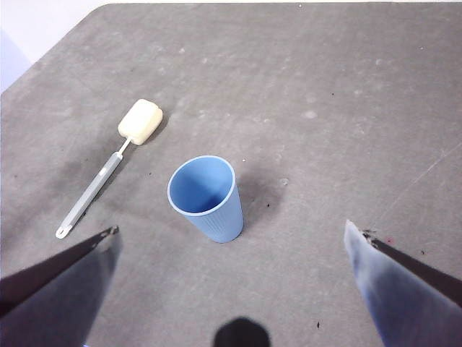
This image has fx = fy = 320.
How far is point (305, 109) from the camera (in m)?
0.550
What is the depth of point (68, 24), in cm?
101.5
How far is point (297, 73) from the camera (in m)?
0.608
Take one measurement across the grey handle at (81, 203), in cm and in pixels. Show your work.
Real size ≈ 16.6 cm
Endpoints: (57, 237), (119, 153)
Size in the image = √((119 − 57)² + (237 − 153)²) = 104 px
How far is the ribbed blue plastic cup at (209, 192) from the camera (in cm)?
42.1
